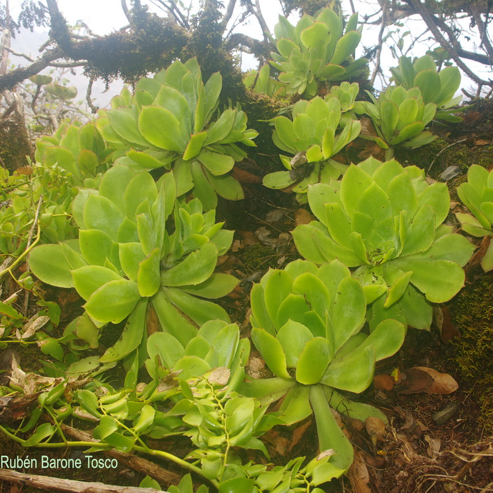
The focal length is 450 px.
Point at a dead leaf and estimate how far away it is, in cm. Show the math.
Location: (439, 381)
Endpoints: (415, 366), (454, 391)
Size in the image = √((454 − 415)² + (391 − 366)²) = 46 px
Physical size ≈ 7.8 cm
Depth = focal length × physical size / size in the image = 450 × 7.8 / 46 = 76.3 cm
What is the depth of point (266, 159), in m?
1.10
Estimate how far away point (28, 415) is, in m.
0.68
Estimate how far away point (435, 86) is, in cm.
112.5
